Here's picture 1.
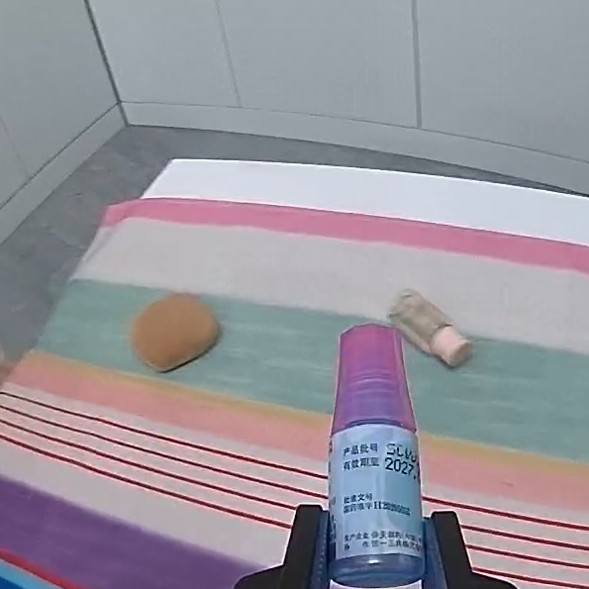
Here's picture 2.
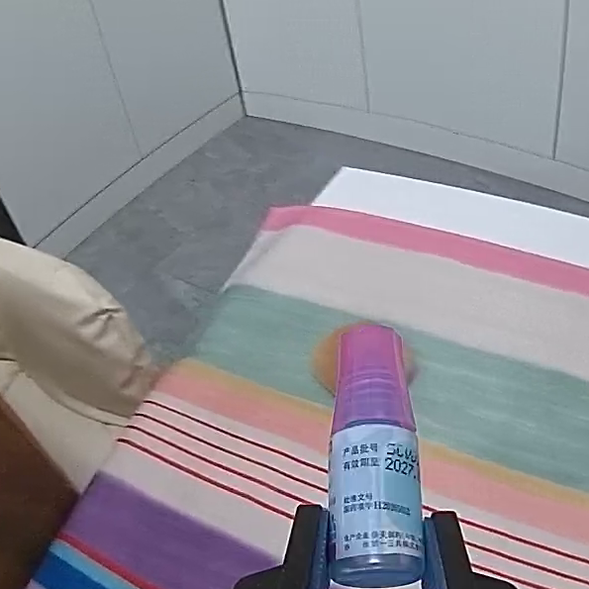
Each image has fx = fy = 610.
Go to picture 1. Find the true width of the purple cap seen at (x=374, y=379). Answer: about 0.6 inches
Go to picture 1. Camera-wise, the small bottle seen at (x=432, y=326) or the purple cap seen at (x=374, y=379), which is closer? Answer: the purple cap
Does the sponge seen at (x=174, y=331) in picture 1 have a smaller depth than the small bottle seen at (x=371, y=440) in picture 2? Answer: no
